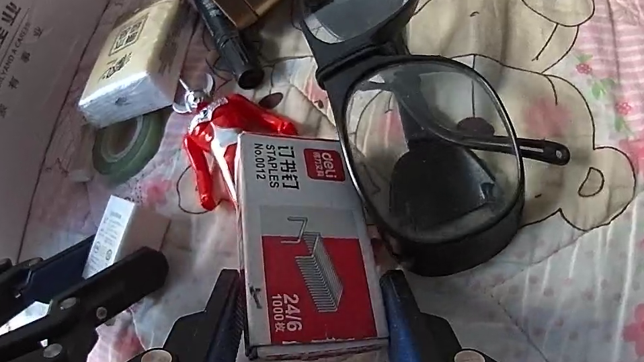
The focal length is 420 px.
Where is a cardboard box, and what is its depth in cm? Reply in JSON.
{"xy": [314, 299], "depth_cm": 10.8}
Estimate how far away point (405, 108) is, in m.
0.144
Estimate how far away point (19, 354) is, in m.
0.102
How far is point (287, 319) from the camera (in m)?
0.104
